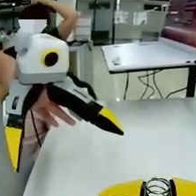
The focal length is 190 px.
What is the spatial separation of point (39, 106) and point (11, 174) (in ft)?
0.413

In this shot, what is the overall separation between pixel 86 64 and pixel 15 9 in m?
4.696

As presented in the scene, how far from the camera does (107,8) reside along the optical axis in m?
5.394

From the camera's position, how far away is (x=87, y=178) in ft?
0.952

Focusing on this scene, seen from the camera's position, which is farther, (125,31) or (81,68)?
(125,31)

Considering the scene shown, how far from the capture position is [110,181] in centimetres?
28.0

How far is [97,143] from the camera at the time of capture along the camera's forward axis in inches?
15.09

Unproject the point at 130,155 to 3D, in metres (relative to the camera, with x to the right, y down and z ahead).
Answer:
(0.057, 0.107, 0.339)

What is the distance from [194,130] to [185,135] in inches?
1.41

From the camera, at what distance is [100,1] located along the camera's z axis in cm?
536.9

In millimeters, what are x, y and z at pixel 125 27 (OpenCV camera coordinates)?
(761, -2122, 5367)

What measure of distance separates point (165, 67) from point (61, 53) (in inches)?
10.47

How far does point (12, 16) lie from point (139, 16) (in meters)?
4.112

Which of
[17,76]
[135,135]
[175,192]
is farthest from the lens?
[135,135]

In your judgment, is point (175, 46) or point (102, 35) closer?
point (175, 46)

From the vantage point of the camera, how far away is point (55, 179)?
0.956 feet

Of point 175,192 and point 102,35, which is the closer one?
point 175,192

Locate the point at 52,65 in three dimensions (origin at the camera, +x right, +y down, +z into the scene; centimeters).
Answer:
(-6.4, -4.3, 25.3)

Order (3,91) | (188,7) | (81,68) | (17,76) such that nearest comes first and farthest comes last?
(17,76) → (3,91) → (188,7) → (81,68)

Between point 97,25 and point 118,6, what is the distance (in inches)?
34.10

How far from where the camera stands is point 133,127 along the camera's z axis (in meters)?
0.429

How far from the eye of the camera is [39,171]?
0.311m

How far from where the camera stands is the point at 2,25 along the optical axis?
17.205 feet
